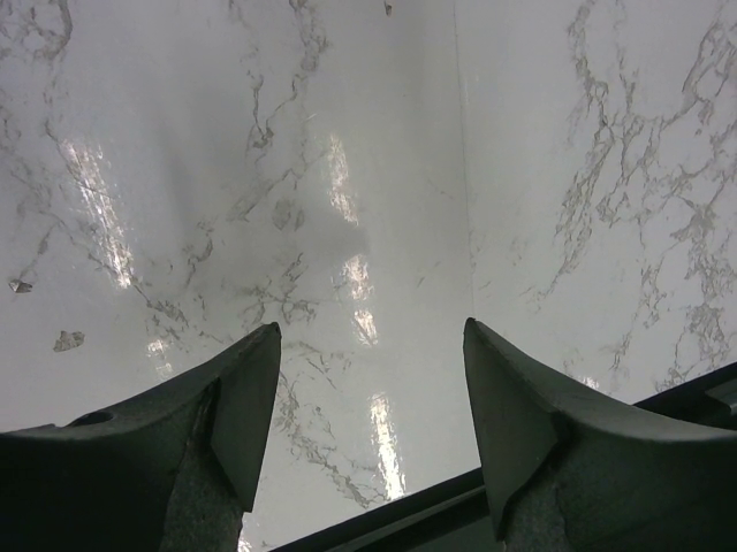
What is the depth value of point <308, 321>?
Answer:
I'd say 19.5 cm.
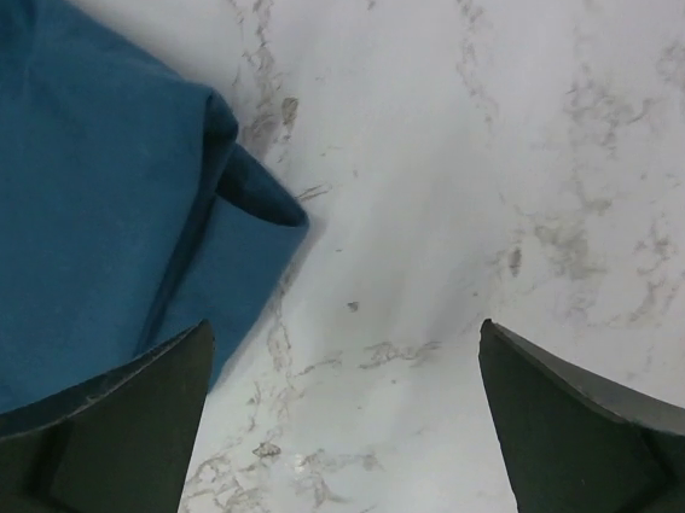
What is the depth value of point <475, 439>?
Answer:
I'd say 22.9 cm.
